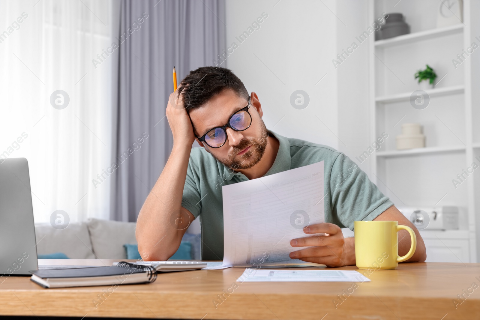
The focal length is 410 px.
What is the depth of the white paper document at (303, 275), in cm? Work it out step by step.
Edges: (237, 279), (369, 279)
Real size ≈ 22.4 cm
Apparent size = 369 − 237 = 132 px
Distance from the camera = focal length × real size ÷ apparent size = 410 × 22.4 ÷ 132 = 69.6 cm
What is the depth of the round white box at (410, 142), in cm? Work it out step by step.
Edges: (396, 142), (425, 141)
Real size ≈ 22.1 cm
Apparent size = √((425 − 396)² + (142 − 141)²) = 29 px
Distance from the camera = focal length × real size ÷ apparent size = 410 × 22.1 ÷ 29 = 312.4 cm
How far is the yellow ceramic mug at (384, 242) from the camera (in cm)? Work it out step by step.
Edges: (354, 244), (416, 244)
Real size ≈ 12.6 cm
Apparent size = 416 − 354 = 62 px
Distance from the camera = focal length × real size ÷ apparent size = 410 × 12.6 ÷ 62 = 83.3 cm
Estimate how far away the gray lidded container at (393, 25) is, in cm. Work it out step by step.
Edges: (380, 28), (410, 28)
Real size ≈ 23.7 cm
Apparent size = 410 − 380 = 30 px
Distance from the camera = focal length × real size ÷ apparent size = 410 × 23.7 ÷ 30 = 323.9 cm
